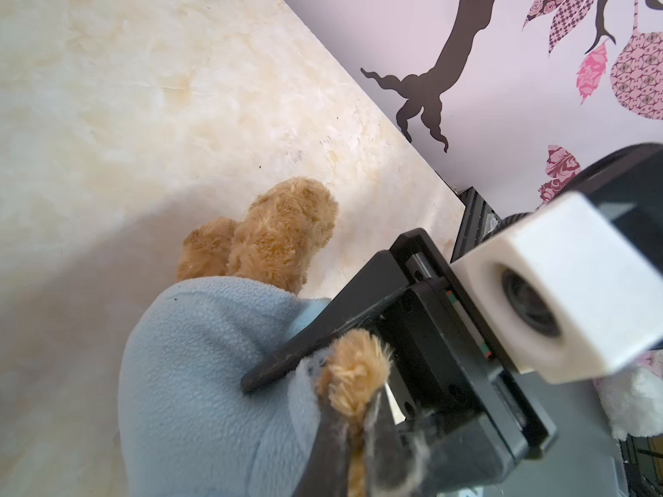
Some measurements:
Quick one: depth of the shirt at (200,365)? Measure in centimetres. 12.2 cm.
So which is further, the surface at (96,357) or the surface at (507,421)? The surface at (96,357).
Which is nearest the camera out of the surface at (135,136) and the surface at (203,104)? The surface at (135,136).
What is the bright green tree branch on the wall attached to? The branch on the wall is dark brown, not green.
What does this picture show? A black robot gripper is holding a tan plush toy dressed in light blue fleece above a cream marbled surface, with a pink-patterned wall behind.
How far from the camera would you say the surface at (364,161) is? Measure in centimetres. 46.0 cm.
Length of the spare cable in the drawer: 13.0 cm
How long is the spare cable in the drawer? 13.0 cm
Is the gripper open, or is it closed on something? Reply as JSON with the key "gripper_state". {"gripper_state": "closed on something"}
